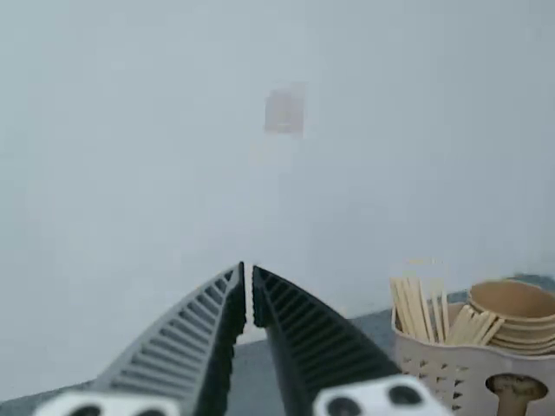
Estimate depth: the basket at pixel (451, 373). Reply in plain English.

I'd estimate 14.2 in.

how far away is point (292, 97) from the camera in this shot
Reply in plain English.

It's roughly 21.5 in from the lens.

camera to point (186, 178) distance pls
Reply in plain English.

Approximately 20.6 in.

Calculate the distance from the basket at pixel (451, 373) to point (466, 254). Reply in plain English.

Just about 16.9 in.

